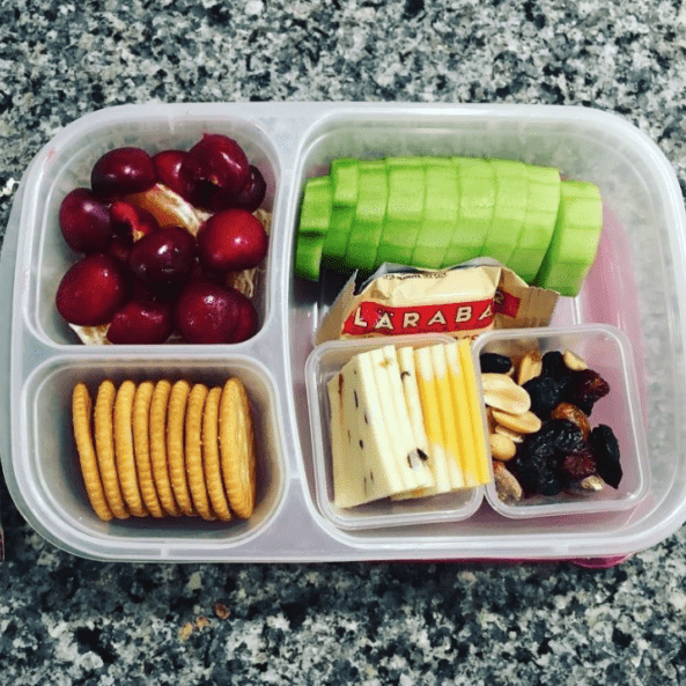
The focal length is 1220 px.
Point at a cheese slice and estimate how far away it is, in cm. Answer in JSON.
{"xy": [362, 439], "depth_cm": 41.8}
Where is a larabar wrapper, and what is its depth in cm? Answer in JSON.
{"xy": [436, 303], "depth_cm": 43.9}
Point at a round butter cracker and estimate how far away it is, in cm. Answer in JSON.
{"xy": [237, 448], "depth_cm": 41.0}
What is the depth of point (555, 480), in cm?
43.2
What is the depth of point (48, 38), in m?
0.486
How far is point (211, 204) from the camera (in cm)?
44.7
